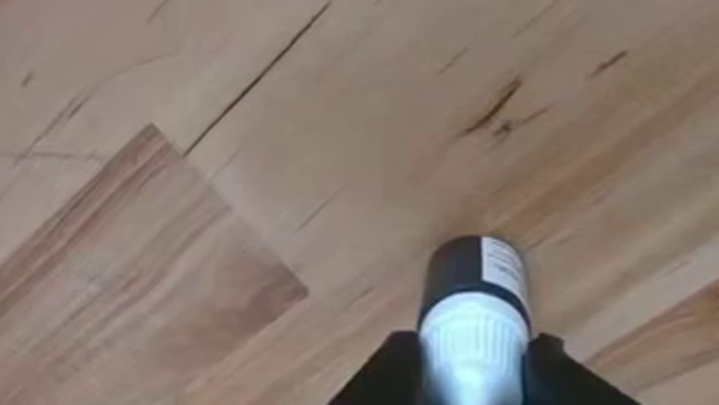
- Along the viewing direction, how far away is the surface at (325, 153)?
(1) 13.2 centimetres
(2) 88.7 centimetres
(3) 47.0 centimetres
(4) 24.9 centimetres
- 1
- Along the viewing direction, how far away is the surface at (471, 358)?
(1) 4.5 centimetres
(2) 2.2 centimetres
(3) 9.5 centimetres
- 3
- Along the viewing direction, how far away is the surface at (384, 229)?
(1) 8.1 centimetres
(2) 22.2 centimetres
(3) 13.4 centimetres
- 3
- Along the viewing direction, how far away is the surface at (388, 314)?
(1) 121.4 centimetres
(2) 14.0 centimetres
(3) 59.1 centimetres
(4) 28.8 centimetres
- 2
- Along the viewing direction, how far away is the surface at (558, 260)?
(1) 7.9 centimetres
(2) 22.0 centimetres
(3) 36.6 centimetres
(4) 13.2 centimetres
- 4
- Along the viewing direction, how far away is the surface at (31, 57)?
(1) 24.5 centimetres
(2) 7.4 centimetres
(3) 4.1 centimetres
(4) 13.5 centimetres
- 4
